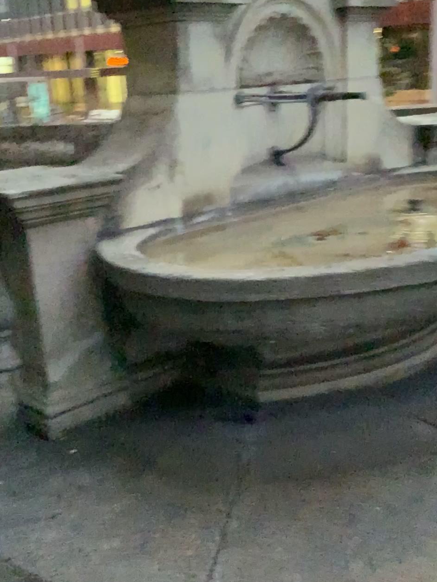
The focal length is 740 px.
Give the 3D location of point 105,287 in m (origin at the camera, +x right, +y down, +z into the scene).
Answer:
(-0.49, -0.02, 3.27)

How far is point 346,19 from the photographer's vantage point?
163 inches

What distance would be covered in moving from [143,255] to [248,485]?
117 cm

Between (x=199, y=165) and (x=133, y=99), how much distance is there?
0.45 metres

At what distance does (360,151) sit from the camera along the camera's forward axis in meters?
4.40

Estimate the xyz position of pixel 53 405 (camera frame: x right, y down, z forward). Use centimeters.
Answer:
(-70, 49, 315)

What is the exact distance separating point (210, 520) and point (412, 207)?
9.12ft

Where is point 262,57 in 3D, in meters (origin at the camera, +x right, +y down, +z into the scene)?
(0.22, -1.18, 3.78)

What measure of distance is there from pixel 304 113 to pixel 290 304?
1.88 meters

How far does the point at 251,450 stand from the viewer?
295 centimetres

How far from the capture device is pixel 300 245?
406 centimetres

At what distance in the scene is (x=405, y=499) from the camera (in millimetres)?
2541

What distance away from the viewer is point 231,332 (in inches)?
107

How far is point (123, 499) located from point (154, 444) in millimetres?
430

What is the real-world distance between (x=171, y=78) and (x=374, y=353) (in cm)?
158

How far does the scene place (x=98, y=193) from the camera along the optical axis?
3.17m

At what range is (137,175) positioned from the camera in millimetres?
3271

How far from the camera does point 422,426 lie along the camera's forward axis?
9.99 ft
